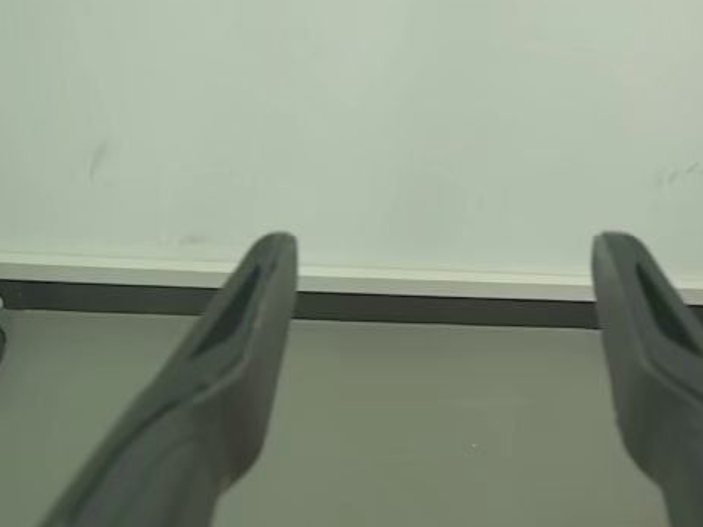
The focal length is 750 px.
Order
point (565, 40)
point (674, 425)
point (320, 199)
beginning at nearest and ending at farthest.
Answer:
point (674, 425)
point (565, 40)
point (320, 199)

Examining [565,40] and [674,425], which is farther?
[565,40]

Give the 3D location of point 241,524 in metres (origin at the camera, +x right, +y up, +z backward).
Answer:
(-0.088, -0.212, -0.625)

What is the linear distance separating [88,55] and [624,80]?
18.72 inches

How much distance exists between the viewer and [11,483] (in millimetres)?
649

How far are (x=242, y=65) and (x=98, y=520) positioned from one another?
0.625 m

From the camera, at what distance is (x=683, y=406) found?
0.258ft

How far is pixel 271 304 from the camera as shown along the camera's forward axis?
102 mm

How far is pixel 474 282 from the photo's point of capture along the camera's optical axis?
0.769m

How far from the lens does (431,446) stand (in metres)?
0.689

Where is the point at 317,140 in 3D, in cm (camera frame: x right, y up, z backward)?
(-3.0, 11.5, -69.8)

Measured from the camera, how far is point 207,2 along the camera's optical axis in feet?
2.068

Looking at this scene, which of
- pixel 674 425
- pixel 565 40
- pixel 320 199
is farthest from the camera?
pixel 320 199

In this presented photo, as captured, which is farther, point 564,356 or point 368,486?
point 564,356

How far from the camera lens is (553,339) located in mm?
802

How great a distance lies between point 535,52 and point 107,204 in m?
0.430

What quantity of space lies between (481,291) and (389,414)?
0.161 m

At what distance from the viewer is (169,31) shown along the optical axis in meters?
0.646

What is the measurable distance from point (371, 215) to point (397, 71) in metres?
0.152

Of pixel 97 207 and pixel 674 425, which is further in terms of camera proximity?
pixel 97 207

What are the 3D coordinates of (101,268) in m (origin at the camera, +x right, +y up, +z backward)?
(-0.247, -0.005, -0.774)

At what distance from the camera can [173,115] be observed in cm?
69.0

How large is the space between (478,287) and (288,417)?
232 mm
